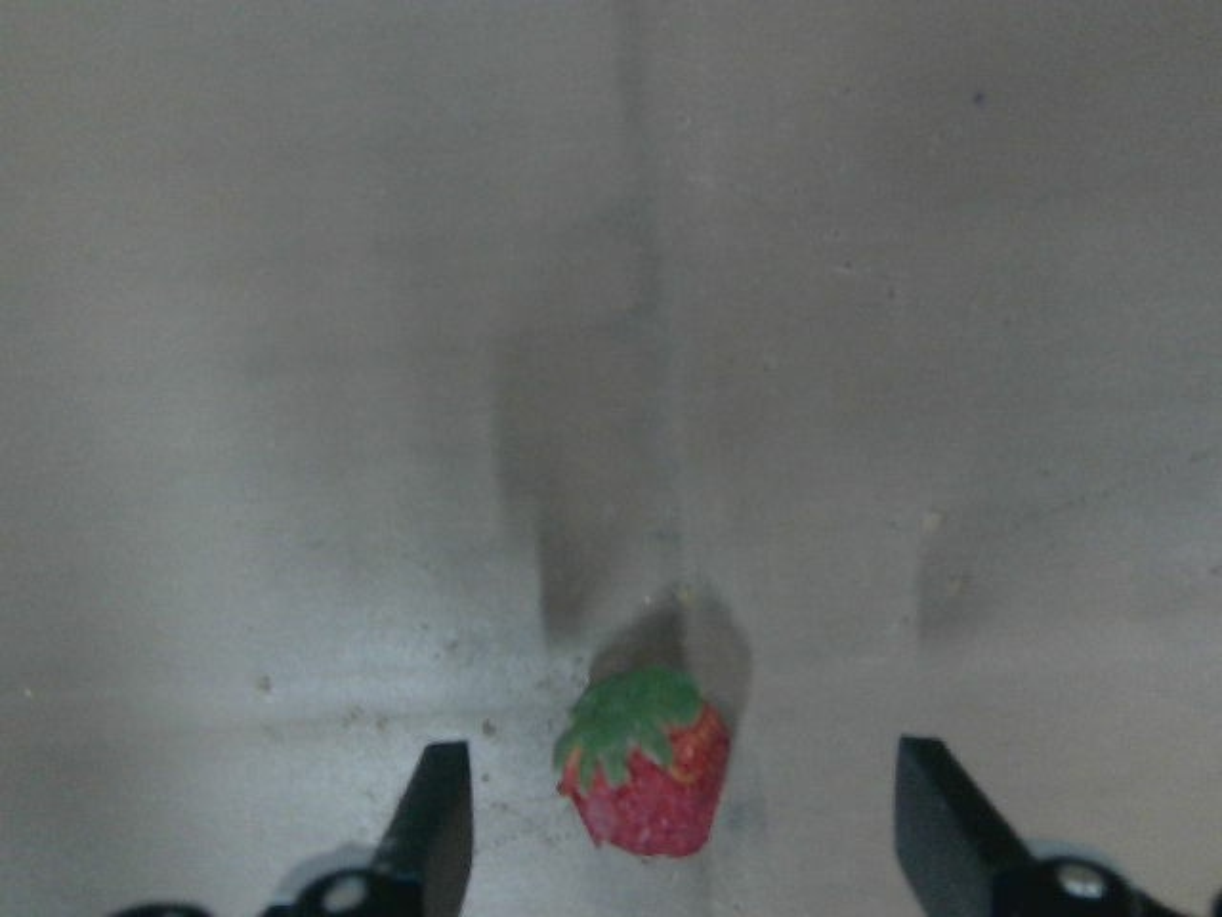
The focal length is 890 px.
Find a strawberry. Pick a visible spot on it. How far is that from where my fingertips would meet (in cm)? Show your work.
Where the fingertips would meet: at (681, 780), depth ≈ 16.0 cm
Strawberry: at (642, 753), depth ≈ 15.9 cm
Ahead = object depth - fingertip depth = 15.9 - 16.0 = -0.1 cm
Right of the fingertips ≈ -0.7 cm
Down from the fingertips ≈ -0.5 cm
Total distance = √(ahead² + right² + down²) = √((-0.1)² + (-0.7)² + (-0.5)²) = 0.9 cm
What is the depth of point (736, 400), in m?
0.17
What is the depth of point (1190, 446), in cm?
16.6
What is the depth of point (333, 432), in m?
0.17
